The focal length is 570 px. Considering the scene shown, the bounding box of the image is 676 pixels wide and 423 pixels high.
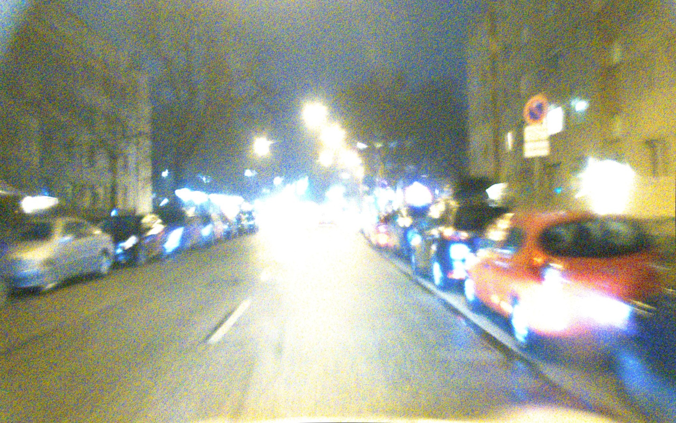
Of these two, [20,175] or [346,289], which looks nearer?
[346,289]

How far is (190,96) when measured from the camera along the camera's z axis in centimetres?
3723

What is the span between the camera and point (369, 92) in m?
66.1

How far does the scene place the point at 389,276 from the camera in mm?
13220

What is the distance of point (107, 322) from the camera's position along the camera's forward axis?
7683mm

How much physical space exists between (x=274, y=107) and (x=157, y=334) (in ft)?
105

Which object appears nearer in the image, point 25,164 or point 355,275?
point 355,275

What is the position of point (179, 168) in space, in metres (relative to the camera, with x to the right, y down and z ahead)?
(-11.37, -2.59, 39.43)

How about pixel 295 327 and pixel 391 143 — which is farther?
pixel 391 143

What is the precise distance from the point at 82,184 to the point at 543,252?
43.4 metres

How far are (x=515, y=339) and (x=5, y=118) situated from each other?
34.6 m

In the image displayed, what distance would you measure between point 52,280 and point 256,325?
5.44 m

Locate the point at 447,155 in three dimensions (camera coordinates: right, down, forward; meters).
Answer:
(6.60, -3.19, 35.97)

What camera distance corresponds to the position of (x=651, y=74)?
63.6ft

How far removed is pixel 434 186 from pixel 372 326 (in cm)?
5333

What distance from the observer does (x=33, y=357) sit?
5.92 metres

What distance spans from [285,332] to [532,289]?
3105 mm

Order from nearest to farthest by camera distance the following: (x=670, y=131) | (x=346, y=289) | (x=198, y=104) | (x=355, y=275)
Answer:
(x=346, y=289)
(x=355, y=275)
(x=670, y=131)
(x=198, y=104)

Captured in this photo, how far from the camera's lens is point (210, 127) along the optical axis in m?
40.5

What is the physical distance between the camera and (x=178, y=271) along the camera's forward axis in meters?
14.1

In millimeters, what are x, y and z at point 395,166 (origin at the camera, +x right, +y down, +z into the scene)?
(3008, -2323, 33187)

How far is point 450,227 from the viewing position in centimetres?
1041

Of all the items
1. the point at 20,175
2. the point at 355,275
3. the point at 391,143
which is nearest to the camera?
the point at 355,275
